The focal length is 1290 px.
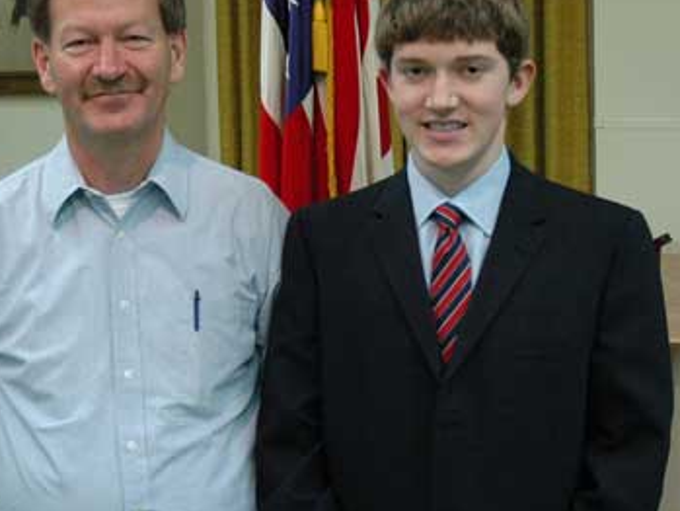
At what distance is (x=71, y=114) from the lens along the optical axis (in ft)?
5.72

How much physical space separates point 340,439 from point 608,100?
260cm

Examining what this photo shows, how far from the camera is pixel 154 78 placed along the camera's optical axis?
1.74 meters

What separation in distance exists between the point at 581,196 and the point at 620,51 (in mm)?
2448

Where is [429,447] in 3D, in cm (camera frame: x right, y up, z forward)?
(12, -25, 167)

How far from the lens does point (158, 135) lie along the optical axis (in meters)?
1.81

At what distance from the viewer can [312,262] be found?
174cm

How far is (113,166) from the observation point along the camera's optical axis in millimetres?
1778

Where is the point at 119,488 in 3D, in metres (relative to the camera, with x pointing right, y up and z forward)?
(-0.29, -0.31, 1.72)

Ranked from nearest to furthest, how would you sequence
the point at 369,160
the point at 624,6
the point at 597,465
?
the point at 597,465 < the point at 369,160 < the point at 624,6

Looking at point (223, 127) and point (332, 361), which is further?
point (223, 127)

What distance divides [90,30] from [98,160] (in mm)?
186

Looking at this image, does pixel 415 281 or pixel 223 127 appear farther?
pixel 223 127

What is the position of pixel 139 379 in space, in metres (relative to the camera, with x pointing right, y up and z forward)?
(-0.27, -0.17, 1.75)

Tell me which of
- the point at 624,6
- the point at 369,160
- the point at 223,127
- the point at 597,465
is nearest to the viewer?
the point at 597,465

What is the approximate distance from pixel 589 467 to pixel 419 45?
589 millimetres

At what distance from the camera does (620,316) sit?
65.4 inches

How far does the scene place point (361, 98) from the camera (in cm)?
257

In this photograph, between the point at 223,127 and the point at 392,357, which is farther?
the point at 223,127

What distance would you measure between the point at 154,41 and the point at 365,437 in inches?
23.6

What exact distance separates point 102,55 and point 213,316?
0.39 metres

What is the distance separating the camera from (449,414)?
1.65 metres

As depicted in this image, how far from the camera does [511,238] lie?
5.52 ft
